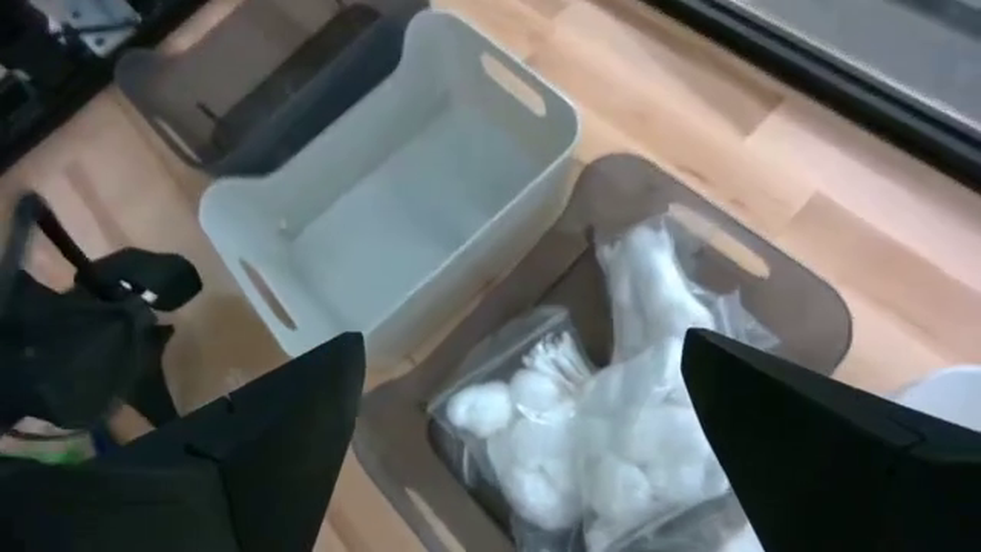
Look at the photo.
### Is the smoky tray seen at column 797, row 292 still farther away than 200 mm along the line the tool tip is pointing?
No.

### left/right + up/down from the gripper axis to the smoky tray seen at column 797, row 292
12.6 cm to the right and 2.8 cm down.

